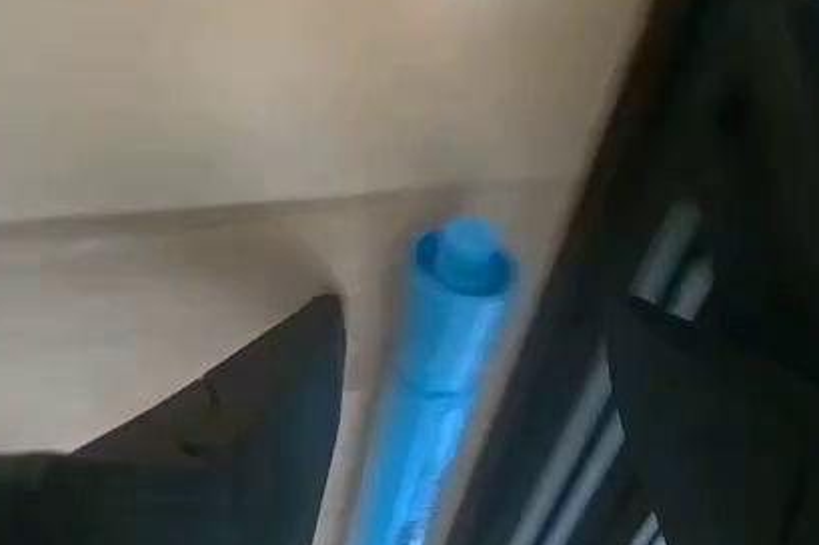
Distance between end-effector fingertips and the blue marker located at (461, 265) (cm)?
About 1.4 centimeters from the blue marker.
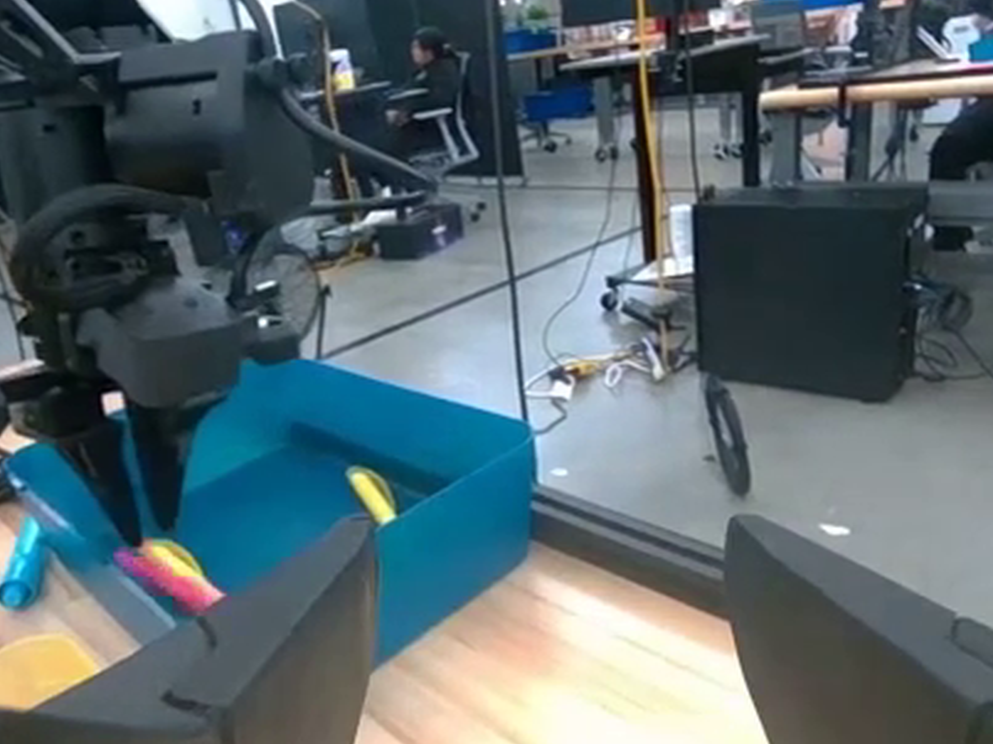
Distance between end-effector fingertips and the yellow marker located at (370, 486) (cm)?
About 36.6 centimeters from the yellow marker located at (370, 486).
